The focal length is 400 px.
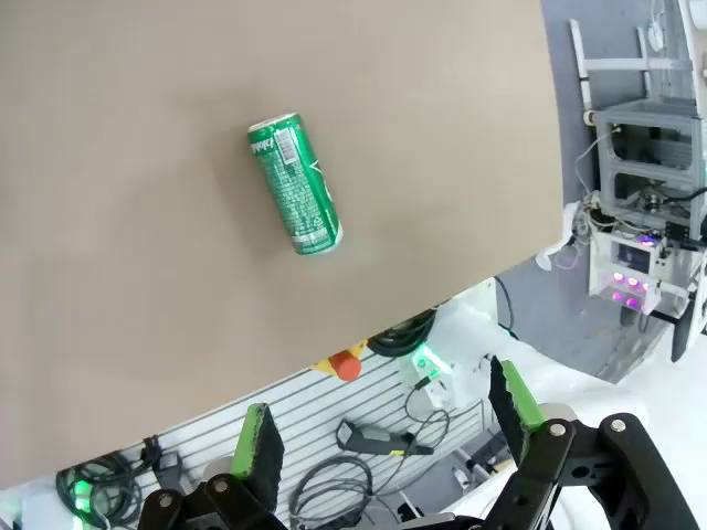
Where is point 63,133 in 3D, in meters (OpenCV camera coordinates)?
(-0.269, -0.129, 0.285)

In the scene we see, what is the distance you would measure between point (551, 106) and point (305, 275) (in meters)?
0.544

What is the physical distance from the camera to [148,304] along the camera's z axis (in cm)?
37.9

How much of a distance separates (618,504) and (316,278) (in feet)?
1.393

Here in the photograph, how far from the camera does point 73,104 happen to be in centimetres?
28.1

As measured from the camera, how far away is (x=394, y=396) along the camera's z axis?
81.2 cm

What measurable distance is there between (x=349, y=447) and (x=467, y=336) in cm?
34.7

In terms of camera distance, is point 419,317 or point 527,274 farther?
point 527,274

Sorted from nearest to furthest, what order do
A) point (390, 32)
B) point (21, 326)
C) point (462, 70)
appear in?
point (21, 326) < point (390, 32) < point (462, 70)

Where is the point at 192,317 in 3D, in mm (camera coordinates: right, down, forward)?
(-176, 49, 410)

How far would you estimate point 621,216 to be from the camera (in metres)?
1.874

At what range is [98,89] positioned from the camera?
0.953 feet

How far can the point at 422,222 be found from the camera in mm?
541

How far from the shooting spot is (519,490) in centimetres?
6.9

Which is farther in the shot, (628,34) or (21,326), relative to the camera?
(628,34)

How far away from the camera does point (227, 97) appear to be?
360mm

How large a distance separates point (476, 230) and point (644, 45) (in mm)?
3402

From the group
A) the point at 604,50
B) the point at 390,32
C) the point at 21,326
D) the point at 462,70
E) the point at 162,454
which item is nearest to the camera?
the point at 21,326

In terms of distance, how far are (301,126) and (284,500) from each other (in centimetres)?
74.0

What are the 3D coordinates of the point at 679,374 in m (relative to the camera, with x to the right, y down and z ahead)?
(2.423, 0.762, 2.199)

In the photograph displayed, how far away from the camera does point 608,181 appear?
1.870m

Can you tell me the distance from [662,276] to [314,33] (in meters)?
2.235

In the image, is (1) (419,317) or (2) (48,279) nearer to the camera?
(2) (48,279)
